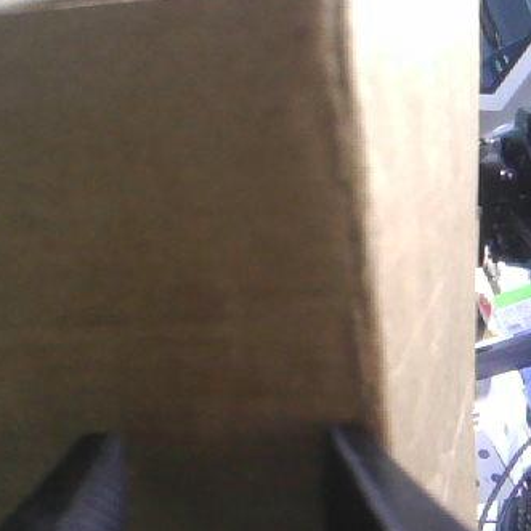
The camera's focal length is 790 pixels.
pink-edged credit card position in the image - not in view
